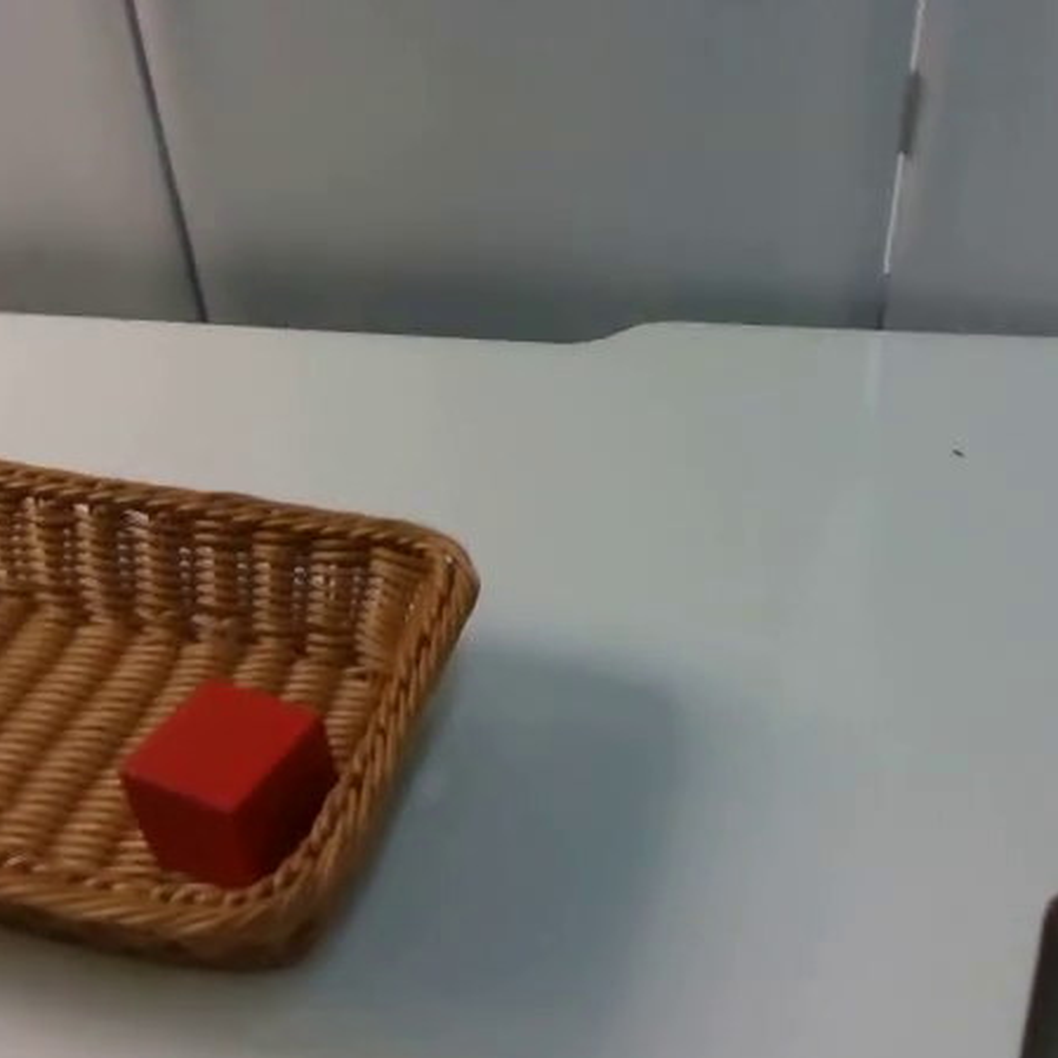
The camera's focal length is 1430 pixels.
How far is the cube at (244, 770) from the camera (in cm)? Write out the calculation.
Actual size ≈ 7.4 cm
Endpoints: (154, 854), (310, 710)
Apparent size = √((310 − 154)² + (854 − 710)²) = 212 px
Depth = focal length × actual size / apparent size = 1430 × 7.4 / 212 = 49.9 cm
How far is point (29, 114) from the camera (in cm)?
79.5
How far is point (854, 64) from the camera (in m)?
0.727
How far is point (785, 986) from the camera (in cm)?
48.9
